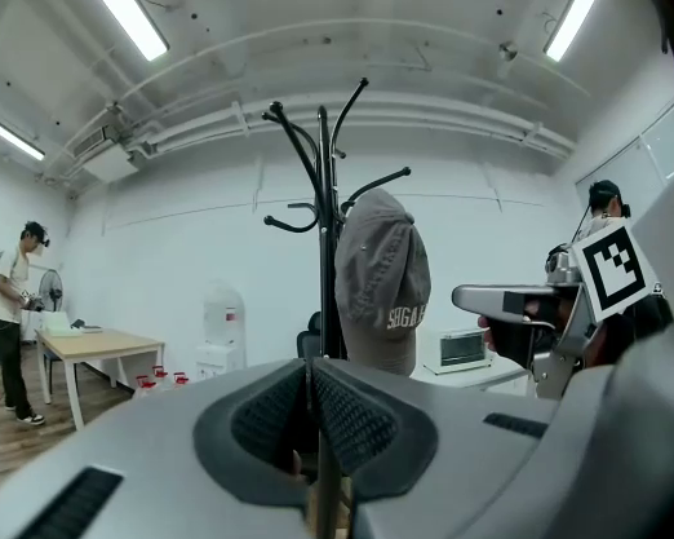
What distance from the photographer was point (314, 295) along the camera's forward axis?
5.733 feet

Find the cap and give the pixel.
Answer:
(380, 277)

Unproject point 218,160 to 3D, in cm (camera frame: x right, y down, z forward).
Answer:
(-149.2, -141.6, 203.2)

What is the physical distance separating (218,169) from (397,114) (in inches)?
84.79

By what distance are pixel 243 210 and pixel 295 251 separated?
77.2 cm

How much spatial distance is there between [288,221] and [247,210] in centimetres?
50.0

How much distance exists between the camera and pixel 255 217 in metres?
1.889

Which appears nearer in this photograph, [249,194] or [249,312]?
[249,312]

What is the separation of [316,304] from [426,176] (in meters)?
1.864

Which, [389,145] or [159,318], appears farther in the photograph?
[389,145]

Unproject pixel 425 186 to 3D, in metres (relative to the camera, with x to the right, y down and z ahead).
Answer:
(1.002, -0.905, 2.026)

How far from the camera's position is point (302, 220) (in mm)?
1901

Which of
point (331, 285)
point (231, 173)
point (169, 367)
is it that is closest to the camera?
point (331, 285)

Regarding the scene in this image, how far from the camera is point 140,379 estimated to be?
1.125 m

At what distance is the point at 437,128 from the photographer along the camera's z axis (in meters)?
1.809

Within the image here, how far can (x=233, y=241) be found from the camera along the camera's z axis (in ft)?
6.001

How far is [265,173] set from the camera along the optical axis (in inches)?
78.98

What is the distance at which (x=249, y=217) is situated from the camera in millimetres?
1888
